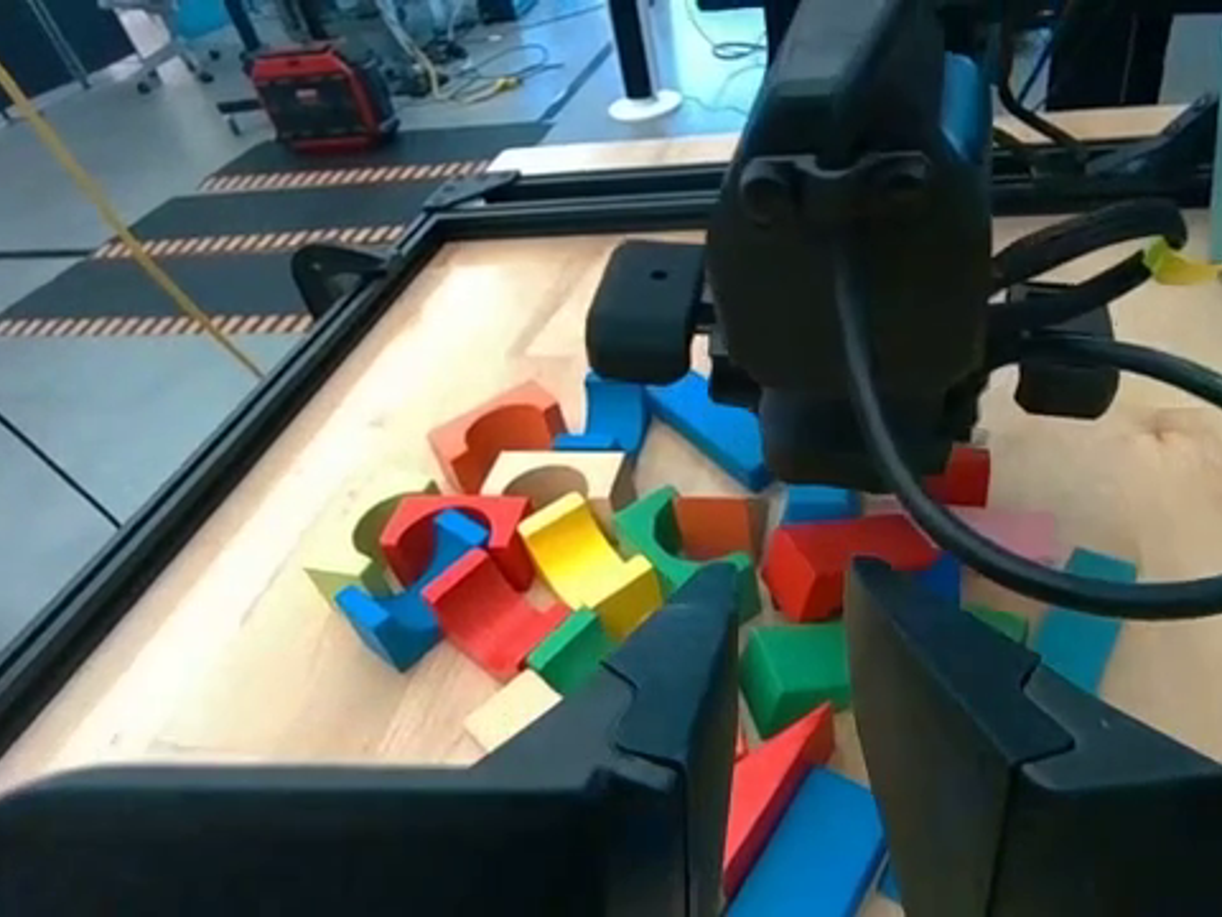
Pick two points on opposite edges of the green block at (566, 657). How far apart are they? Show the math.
Physical span ~ 2.8 cm
Endpoints: (544, 680), (600, 624)
Apparent span = sqrt((600 - 544)**2 + (680 - 624)**2) = 79 px
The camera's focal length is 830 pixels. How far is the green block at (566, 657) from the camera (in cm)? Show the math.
Distance from the camera = focal length * physical span / apparent span = 830 * 2.8 / 79 = 29.4 cm
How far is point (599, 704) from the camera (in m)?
0.07
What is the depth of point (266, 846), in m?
0.04
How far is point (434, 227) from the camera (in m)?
0.62
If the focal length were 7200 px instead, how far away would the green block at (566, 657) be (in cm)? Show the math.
Distance from the camera = focal length * physical span / apparent span = 7200 * 2.8 / 79 = 255.2 cm
